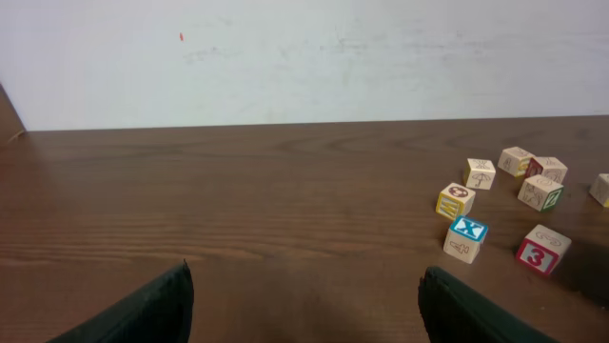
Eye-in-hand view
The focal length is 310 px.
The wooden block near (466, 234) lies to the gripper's right.
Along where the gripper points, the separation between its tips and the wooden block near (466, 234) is 168 millimetres.
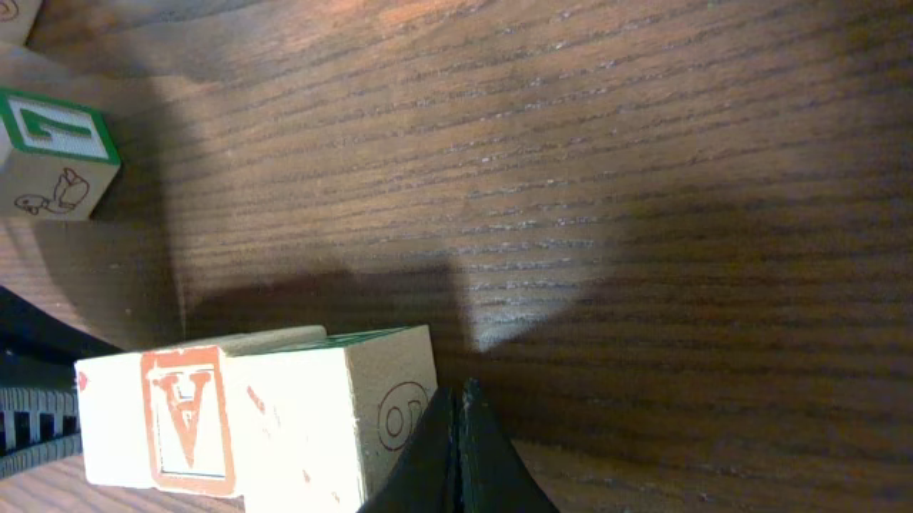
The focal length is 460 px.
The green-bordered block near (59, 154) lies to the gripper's left.
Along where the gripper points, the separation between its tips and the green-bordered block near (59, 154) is 74 millimetres.
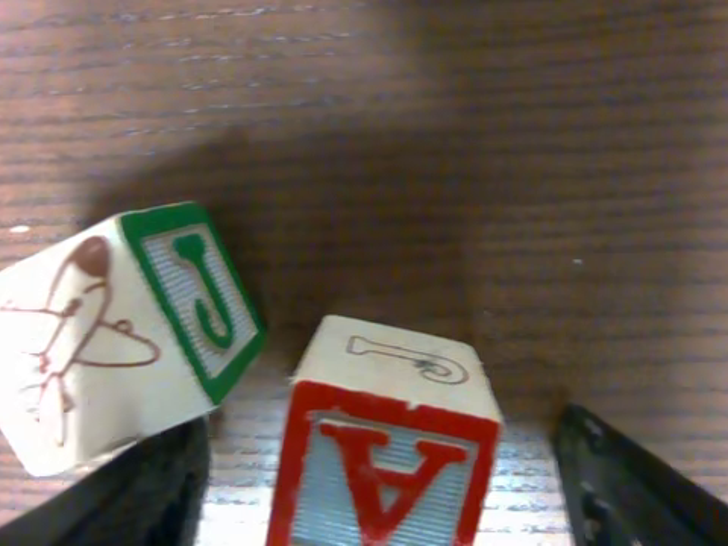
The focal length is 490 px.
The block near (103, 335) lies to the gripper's left.
